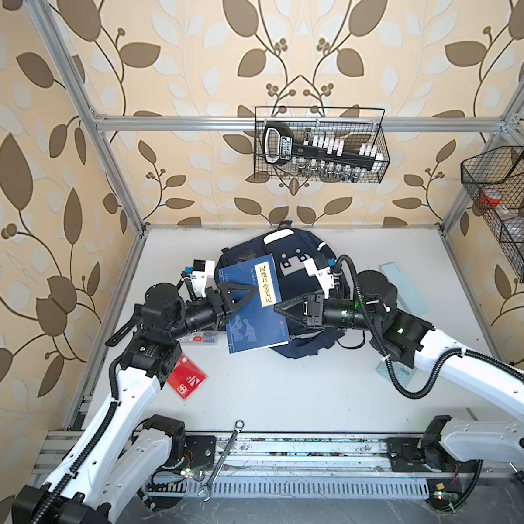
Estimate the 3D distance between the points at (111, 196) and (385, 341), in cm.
99.0
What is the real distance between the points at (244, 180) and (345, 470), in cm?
88.4
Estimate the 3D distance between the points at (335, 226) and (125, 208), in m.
0.790
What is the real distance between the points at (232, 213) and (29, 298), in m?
0.686
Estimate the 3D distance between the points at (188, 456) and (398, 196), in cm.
102.4
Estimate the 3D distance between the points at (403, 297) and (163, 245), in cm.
85.5
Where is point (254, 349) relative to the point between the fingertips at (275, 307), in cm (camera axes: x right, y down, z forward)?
-4.1, 8.4, -1.0
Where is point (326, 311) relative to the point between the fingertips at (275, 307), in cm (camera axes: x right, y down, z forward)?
9.6, -0.1, -5.1
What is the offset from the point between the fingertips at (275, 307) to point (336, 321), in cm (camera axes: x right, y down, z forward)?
11.6, 1.8, -5.4
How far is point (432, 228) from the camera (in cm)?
124.4
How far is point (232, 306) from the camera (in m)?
0.623
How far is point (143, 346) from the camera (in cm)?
55.7
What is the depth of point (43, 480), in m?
0.724
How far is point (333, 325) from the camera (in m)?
0.612
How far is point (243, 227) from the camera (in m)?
1.239
